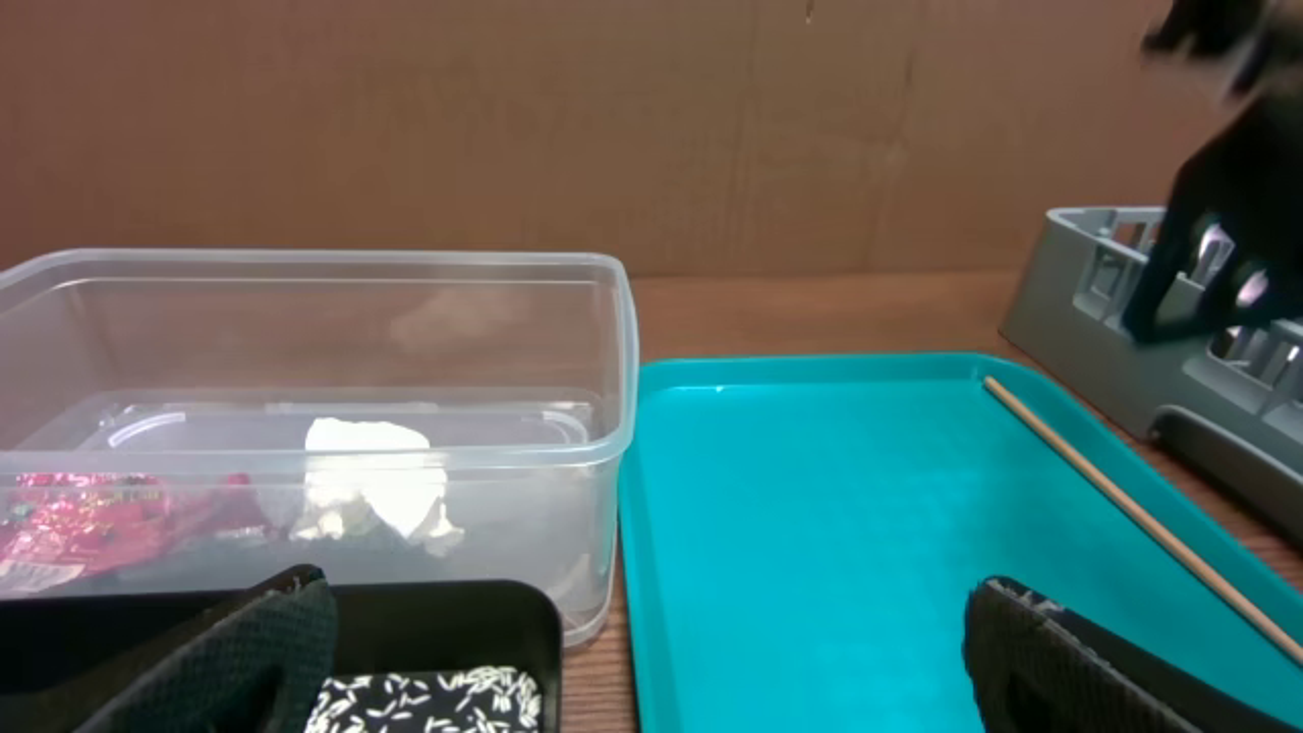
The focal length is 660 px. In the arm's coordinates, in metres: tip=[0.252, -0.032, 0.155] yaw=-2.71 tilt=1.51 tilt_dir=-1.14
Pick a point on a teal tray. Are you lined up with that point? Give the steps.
Teal tray: at (839, 485)
Where the gripper would land, going straight down: below the image
Offset right in the image ~ 0.113 m
Offset up in the image ~ 0.222 m
Image right, in the arm's axes = (cos(yaw), sin(yaw)) = (cos(-2.71), sin(-2.71)) = (-0.908, -0.418)
Image up, in the arm's axes = (-sin(yaw), cos(yaw)) = (0.418, -0.908)
Move = offset right * image right + offset up * image up = 0.113 * (-0.908, -0.418) + 0.222 * (0.418, -0.908) = (-0.010, -0.249) m
Goal = tip + move = (0.252, -0.032) + (-0.010, -0.249) = (0.242, -0.281) m
Distance to move = sqrt((-0.010)**2 + (-0.249)**2) = 0.249 m
Lined up (within 0.02 m)? 0.249 >= 0.02, so no
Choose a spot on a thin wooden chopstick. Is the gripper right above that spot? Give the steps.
Thin wooden chopstick: at (1143, 518)
Where the gripper would land, going straight down: below the image
Offset right in the image ~ 0.270 m
Offset up in the image ~ 0.197 m
Image right, in the arm's axes = (cos(yaw), sin(yaw)) = (cos(-2.71), sin(-2.71)) = (-0.908, -0.418)
Image up, in the arm's axes = (-sin(yaw), cos(yaw)) = (0.418, -0.908)
Move = offset right * image right + offset up * image up = 0.270 * (-0.908, -0.418) + 0.197 * (0.418, -0.908) = (-0.163, -0.292) m
Goal = tip + move = (0.252, -0.032) + (-0.163, -0.292) = (0.089, -0.324) m
Distance to move = sqrt((-0.163)**2 + (-0.292)**2) = 0.334 m
Lined up (within 0.02 m)? 0.334 >= 0.02, so no
